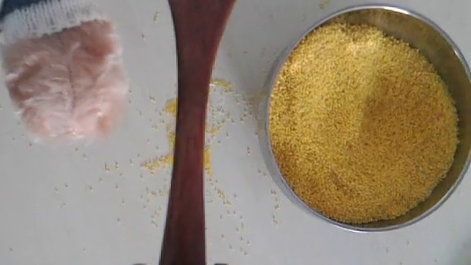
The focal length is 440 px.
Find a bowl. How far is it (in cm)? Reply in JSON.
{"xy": [402, 23], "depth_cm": 28.8}
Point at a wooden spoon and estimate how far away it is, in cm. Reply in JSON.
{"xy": [199, 5], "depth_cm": 11.7}
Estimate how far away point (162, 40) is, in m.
0.326
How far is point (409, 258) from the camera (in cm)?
36.0
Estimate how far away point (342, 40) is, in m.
0.290
